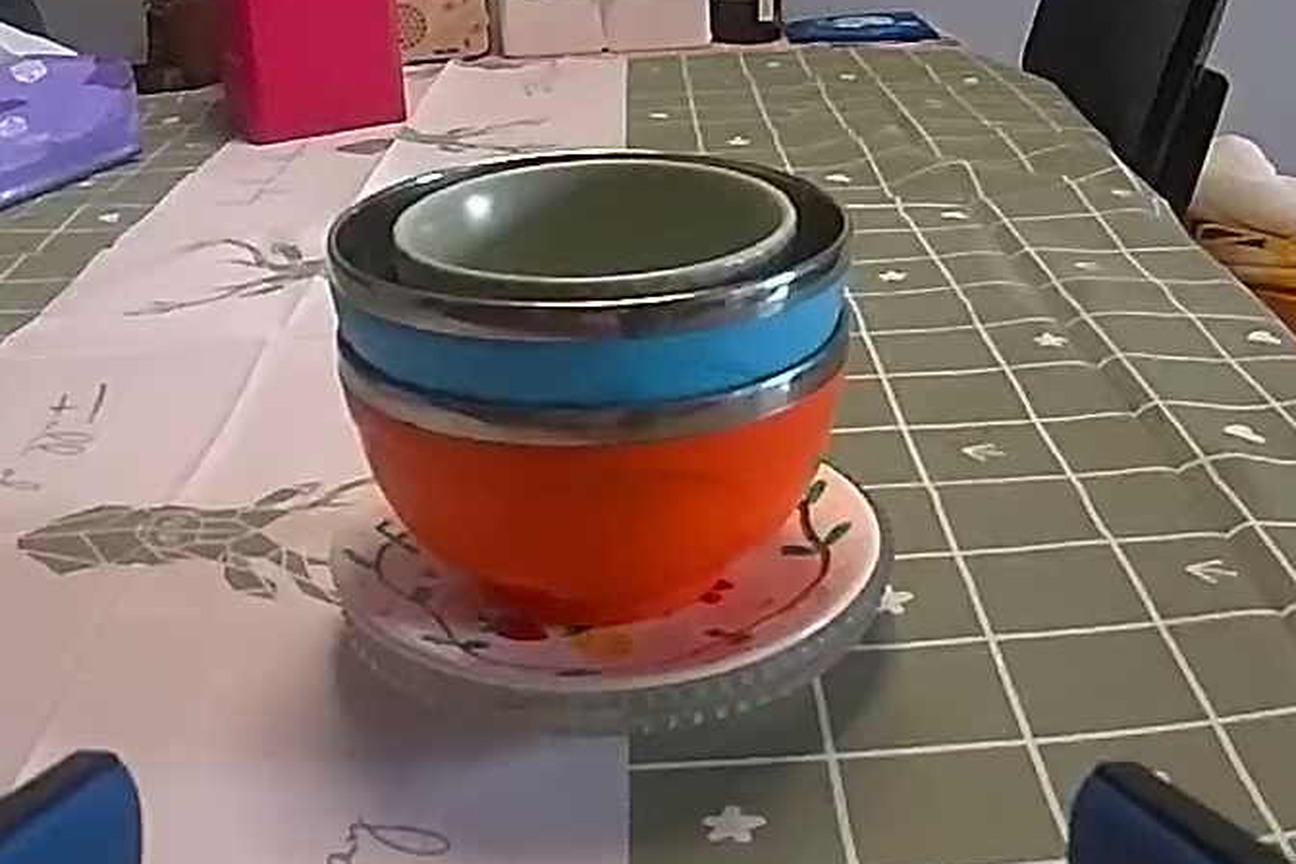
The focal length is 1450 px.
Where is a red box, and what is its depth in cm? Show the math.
Position in the image: (317, 62)
Edges: (226, 57), (397, 40)
Size in pixels = √((397 - 226)² + (57 - 40)²) = 172 px
Physical size ≈ 12.5 cm
Depth = focal length × physical size / size in pixels = 1450 × 12.5 / 172 = 105.4 cm
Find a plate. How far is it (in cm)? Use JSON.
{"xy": [799, 602], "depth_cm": 35.9}
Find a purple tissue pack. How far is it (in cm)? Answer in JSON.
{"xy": [16, 132], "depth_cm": 89.4}
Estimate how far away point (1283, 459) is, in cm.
46.6
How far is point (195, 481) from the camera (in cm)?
50.0
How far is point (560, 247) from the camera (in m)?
0.378
